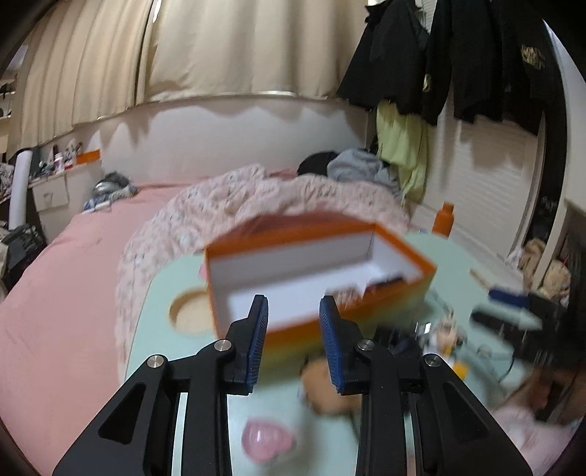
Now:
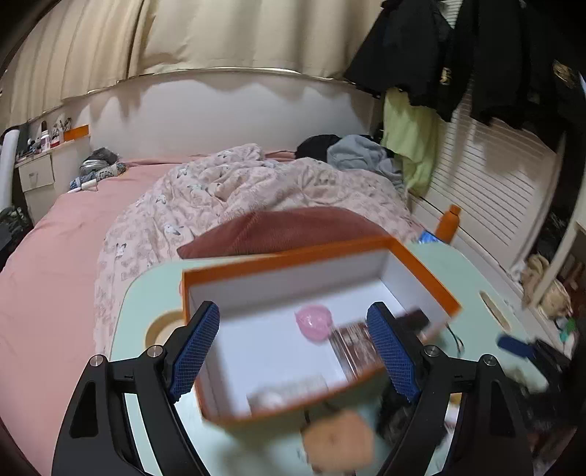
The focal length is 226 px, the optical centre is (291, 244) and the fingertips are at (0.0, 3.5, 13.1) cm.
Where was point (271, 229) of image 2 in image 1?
[275, 227]
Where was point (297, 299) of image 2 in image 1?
[299, 274]
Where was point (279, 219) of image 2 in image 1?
[281, 219]
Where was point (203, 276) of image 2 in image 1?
[220, 251]
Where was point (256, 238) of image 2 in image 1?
[262, 233]
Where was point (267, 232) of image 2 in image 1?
[271, 229]
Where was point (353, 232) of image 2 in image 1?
[345, 224]
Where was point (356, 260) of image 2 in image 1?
[345, 241]
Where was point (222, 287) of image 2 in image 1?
[234, 263]
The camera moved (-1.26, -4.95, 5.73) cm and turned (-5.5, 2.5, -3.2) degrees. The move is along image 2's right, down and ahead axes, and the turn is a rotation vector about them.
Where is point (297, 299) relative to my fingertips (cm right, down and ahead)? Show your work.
In image 1: (299, 274)
Lens distortion: small
Without the rotation = (299, 274) rotated by (5.5, -2.5, 3.2) degrees = (288, 252)
Parallax in y = 252 - 299 = -47 px
Pixels from centre = 252 - 244 = 8 px
Depth = (focal length × move down - pixels from centre × move ahead) / parallax = (226 × (-4.95) - 8 × 5.73) / (-47) = (-1118.7 - 45.84) / (-47) = -1164.54 / (-47) = 24.8 cm
Right of the camera = (x - centre x) × depth / focal length = (297 - 291) × 24.8 / 226 = 0.7 cm
Down from the camera = (y - centre y) × depth / focal length = (299 - 244) × 24.8 / 226 = 6.0 cm
Offset = (right, down, depth) - fingertips = (0.7, 6.0, 24.8) - (0.0, 3.5, 13.1) = (0.7, 2.5, 11.7) cm
If I closed now, would that point be between the fingertips? no
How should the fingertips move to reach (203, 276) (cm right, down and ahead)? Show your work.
In image 1: (220, 251)
Lens distortion: small
Without the rotation = (220, 251) rotated by (5.5, -2.5, 3.2) degrees = (209, 225)
Parallax in y = 225 - 276 = -51 px
Pixels from centre = 225 - 244 = -19 px
Depth = (focal length × move down - pixels from centre × move ahead) / parallax = (226 × (-4.95) - (-19) × 5.73) / (-51) = (-1118.7 - (-108.87)) / (-51) = -1009.83 / (-51) = 19.8 cm
Right of the camera ≈ -8.2 cm
Down from the camera ≈ 3.0 cm
Offset = (right, down, depth) - fingertips = (-8.2, 3.0, 19.8) - (0.0, 3.5, 13.1) = (-8.2, -0.5, 6.7) cm
If I closed now, would that point be between the fingertips? no
